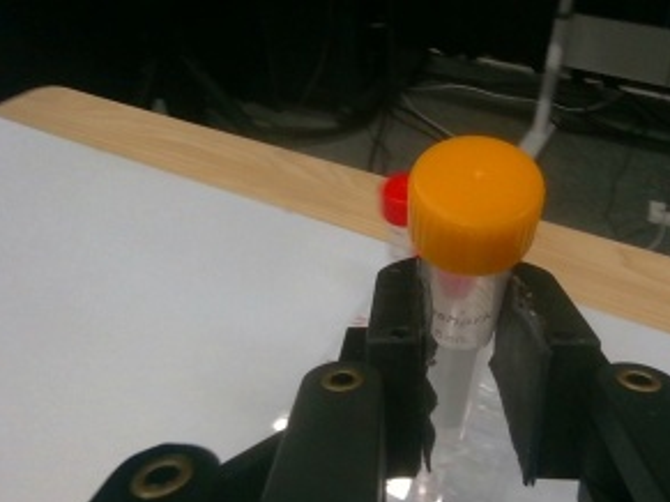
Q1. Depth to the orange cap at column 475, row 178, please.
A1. 2.5 inches.

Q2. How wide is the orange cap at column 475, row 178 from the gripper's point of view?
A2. 0.7 inches.

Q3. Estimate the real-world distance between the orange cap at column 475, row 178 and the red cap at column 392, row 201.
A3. 4.6 inches.

